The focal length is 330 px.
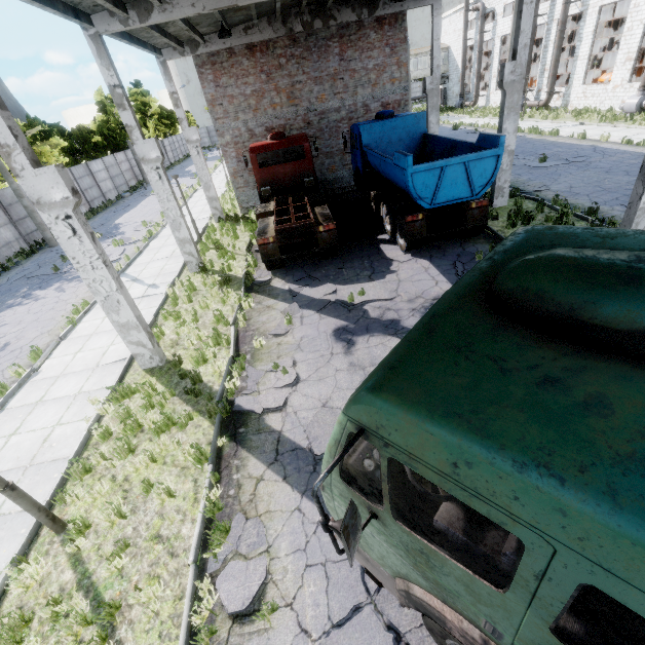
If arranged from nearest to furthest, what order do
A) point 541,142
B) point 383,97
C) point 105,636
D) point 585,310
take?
point 585,310 → point 105,636 → point 383,97 → point 541,142

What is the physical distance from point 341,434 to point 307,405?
184 inches

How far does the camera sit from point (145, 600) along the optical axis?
431 centimetres

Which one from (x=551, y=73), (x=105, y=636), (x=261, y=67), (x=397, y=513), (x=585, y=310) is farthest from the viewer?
(x=551, y=73)

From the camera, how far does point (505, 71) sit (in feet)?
36.4

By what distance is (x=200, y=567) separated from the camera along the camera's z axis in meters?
4.62

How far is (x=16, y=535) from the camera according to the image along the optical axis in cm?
549

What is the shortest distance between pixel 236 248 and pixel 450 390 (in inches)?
562

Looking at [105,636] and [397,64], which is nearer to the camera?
[105,636]

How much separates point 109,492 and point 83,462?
2.72 ft

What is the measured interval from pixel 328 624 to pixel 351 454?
2.73 m

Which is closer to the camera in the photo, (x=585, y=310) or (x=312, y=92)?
(x=585, y=310)

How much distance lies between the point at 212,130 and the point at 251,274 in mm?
72470

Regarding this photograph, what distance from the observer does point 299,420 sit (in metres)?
6.42

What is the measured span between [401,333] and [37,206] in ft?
26.3

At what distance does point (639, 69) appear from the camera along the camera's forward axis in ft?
87.1

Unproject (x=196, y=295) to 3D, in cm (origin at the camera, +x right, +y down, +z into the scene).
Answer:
(-452, -98, 1182)

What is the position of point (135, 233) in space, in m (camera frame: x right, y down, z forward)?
(-11.79, -5.58, 20.66)

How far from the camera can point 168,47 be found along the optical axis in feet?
49.1

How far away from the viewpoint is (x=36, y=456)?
6845 millimetres

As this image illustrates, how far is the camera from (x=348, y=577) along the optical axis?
13.8 feet

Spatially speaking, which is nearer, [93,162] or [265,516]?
[265,516]

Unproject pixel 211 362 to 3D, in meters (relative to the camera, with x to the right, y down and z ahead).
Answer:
(-2.63, 0.93, 7.76)
